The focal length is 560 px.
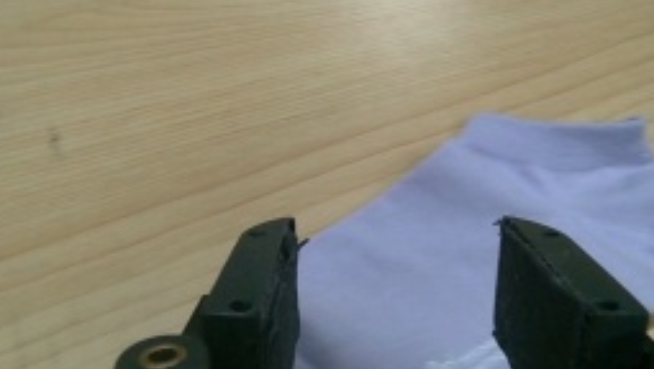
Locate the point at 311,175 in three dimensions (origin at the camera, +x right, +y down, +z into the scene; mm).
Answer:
(-5, -3, 195)

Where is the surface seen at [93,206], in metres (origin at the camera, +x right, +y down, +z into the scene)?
(-0.077, 0.007, 0.185)

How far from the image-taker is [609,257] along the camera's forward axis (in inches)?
6.85

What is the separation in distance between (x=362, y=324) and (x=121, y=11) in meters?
0.168

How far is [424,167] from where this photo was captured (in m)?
0.183

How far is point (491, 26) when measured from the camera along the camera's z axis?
245 millimetres

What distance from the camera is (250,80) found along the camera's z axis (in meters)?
0.220

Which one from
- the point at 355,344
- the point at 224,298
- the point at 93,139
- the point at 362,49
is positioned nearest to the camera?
the point at 224,298

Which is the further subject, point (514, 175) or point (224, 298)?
point (514, 175)

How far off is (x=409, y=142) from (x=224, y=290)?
0.453ft

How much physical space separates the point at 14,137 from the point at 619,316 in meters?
0.200

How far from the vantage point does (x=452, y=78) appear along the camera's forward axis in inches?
8.89

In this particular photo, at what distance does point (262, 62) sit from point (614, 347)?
0.182 m

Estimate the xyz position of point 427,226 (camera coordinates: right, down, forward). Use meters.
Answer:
(0.033, 0.014, 0.180)

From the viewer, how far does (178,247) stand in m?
0.177

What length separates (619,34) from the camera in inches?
9.68

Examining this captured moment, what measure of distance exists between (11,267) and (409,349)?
12.3 cm

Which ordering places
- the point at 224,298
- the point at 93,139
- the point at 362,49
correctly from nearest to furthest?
the point at 224,298 → the point at 93,139 → the point at 362,49

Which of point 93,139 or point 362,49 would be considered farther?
point 362,49

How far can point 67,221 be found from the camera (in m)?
0.181

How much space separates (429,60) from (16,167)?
0.521 feet

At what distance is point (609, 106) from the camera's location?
0.221 metres

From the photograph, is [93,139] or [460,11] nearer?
[93,139]
